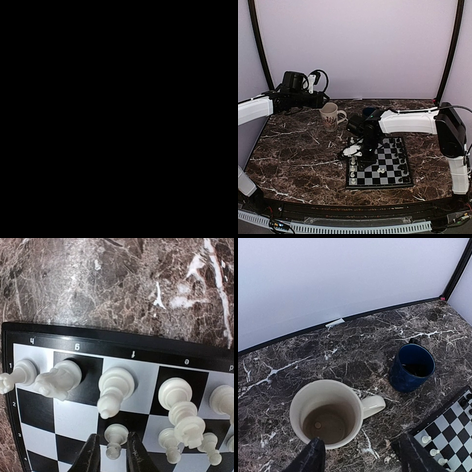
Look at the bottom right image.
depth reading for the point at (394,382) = 36.9 cm
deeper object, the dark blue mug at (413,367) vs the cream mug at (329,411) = The dark blue mug
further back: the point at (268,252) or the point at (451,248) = The point at (451,248)
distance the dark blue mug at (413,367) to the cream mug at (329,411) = 22.7 cm
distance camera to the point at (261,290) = 31.6 cm
